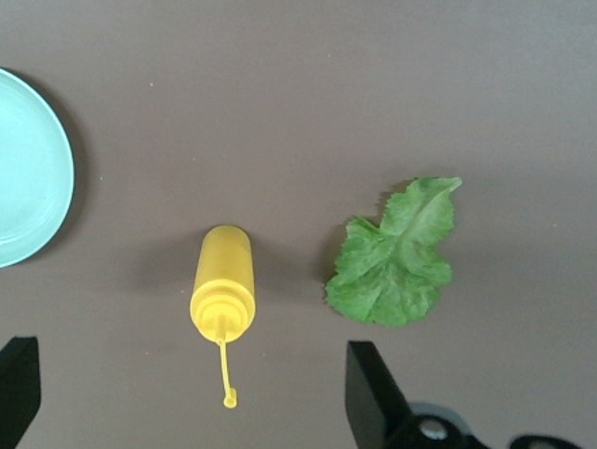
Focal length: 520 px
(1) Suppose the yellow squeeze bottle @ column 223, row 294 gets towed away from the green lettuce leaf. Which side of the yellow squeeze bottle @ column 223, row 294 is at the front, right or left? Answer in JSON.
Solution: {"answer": "left"}
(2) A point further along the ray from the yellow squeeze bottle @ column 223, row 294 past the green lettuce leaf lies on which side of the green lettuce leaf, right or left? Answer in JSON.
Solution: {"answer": "right"}
